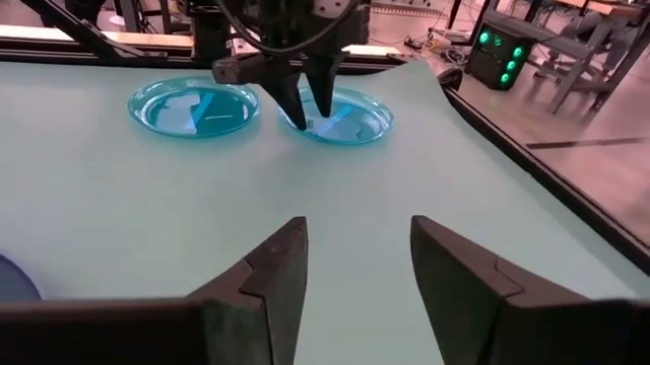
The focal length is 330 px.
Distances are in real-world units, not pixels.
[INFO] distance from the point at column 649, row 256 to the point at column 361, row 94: 358 millimeters
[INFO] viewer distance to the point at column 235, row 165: 329 millimeters
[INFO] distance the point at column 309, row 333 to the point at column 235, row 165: 181 millimeters
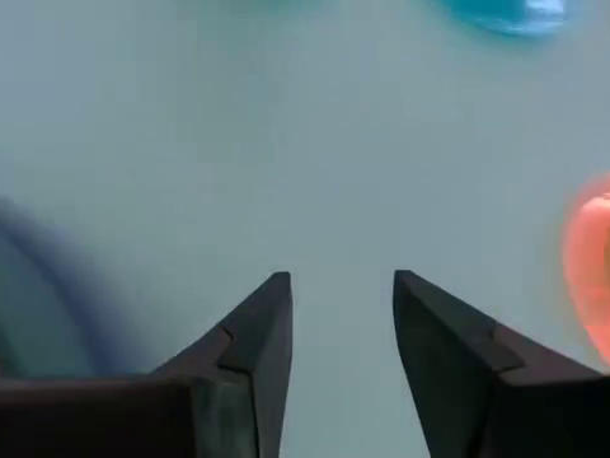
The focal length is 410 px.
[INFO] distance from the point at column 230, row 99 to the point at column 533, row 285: 195 millimeters
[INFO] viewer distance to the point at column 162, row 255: 184 millimeters
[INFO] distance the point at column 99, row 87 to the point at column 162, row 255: 88 millimeters
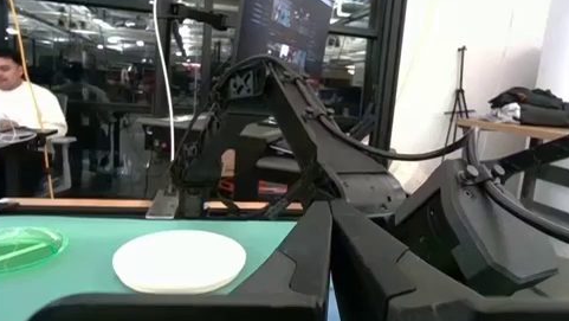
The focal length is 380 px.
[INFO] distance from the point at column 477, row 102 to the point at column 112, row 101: 3372 millimeters
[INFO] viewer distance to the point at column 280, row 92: 424 millimeters
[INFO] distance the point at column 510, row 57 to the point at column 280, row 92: 3821 millimeters
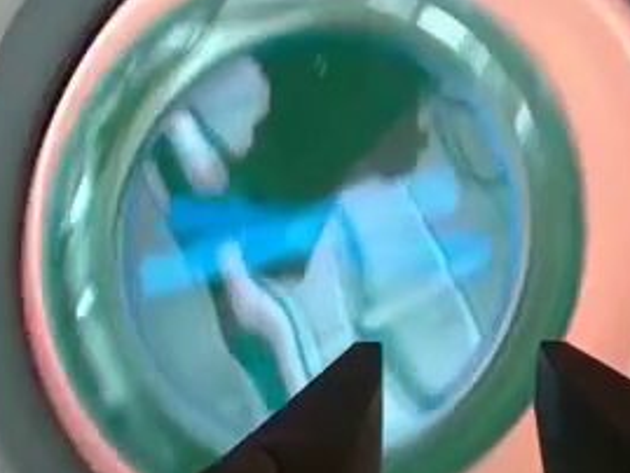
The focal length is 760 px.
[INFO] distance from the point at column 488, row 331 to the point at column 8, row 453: 174 millimeters
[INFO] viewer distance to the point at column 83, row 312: 238 millimeters
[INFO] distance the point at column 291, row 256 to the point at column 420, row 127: 54 millimeters
